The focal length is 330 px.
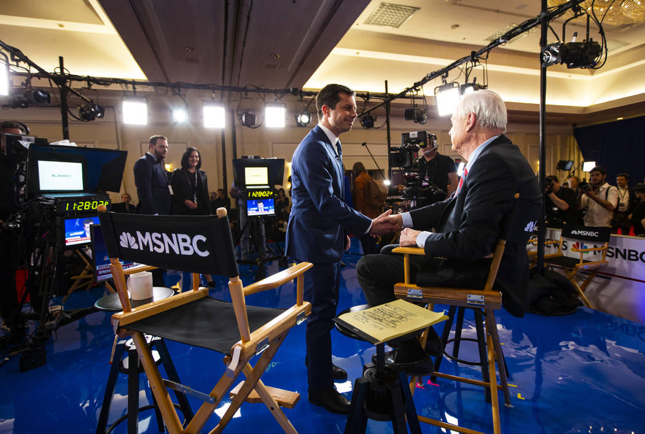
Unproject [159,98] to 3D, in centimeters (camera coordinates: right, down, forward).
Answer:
(-409, -297, 832)

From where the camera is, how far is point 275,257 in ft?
15.7

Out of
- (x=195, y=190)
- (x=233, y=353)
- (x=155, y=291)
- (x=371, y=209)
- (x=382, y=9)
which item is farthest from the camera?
(x=382, y=9)

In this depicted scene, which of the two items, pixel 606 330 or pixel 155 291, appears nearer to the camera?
pixel 155 291

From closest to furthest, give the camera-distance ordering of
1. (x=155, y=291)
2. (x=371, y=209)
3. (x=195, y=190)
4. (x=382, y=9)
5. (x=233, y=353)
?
(x=233, y=353) → (x=155, y=291) → (x=195, y=190) → (x=371, y=209) → (x=382, y=9)

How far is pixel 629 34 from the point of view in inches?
310

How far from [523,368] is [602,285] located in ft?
6.69

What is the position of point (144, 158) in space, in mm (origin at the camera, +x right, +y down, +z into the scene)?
(-1925, -626, 3580)

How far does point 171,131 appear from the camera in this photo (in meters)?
8.72

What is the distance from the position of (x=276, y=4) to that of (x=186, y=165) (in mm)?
2294

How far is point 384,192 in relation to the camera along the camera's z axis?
486 centimetres

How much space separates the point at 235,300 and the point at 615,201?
5738 millimetres

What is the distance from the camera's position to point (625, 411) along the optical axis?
162cm

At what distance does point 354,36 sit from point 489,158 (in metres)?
7.23

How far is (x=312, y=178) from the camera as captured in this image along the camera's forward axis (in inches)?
63.6

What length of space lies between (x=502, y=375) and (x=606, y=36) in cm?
999

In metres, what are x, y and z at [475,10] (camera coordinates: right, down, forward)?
(2.88, -3.87, 6.23)

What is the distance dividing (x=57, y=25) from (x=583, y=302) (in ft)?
31.0

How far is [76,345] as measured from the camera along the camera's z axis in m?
2.51

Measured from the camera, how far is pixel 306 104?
30.2 ft

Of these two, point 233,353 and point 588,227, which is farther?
point 588,227

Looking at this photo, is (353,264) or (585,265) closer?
(585,265)

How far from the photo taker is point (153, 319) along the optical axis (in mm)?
1263
